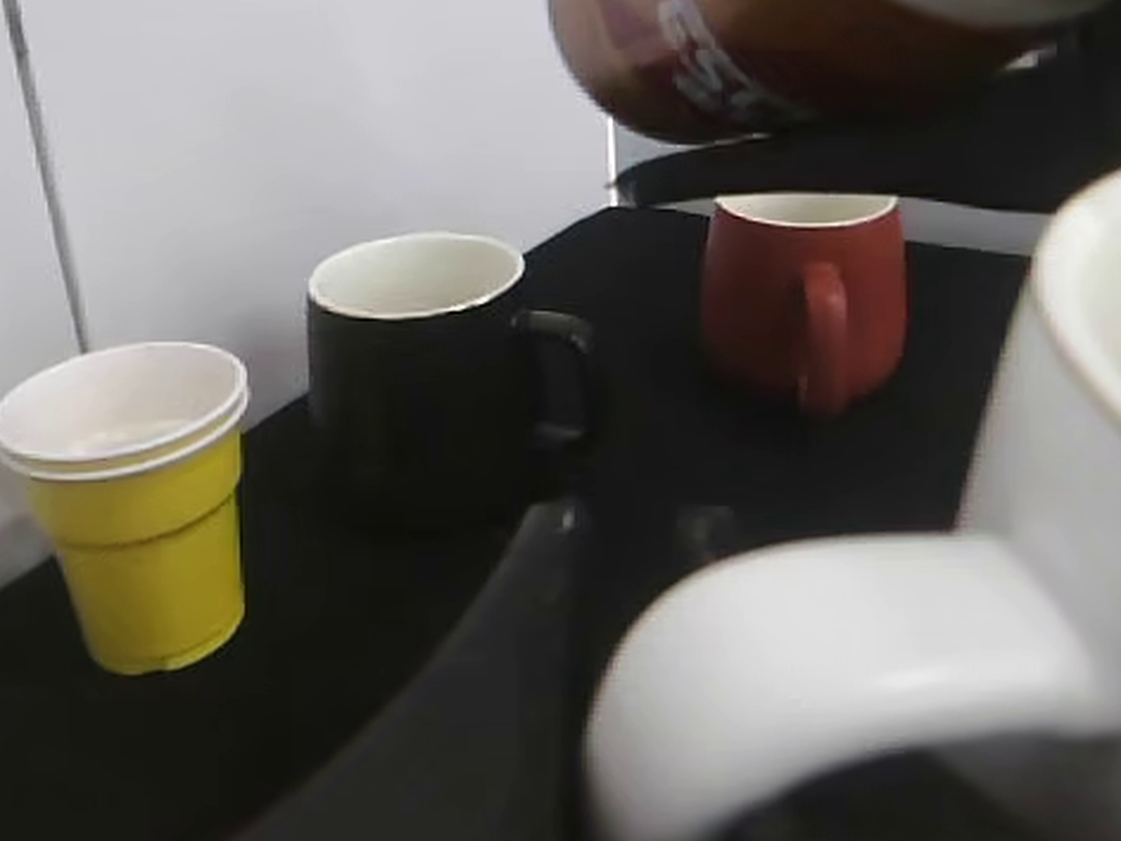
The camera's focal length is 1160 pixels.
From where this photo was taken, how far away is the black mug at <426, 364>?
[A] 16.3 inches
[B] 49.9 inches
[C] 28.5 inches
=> [A]
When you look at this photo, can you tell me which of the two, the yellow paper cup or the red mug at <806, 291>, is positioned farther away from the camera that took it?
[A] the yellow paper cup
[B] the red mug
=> [B]
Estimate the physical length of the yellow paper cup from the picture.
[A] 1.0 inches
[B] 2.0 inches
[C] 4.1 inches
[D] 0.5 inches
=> [C]
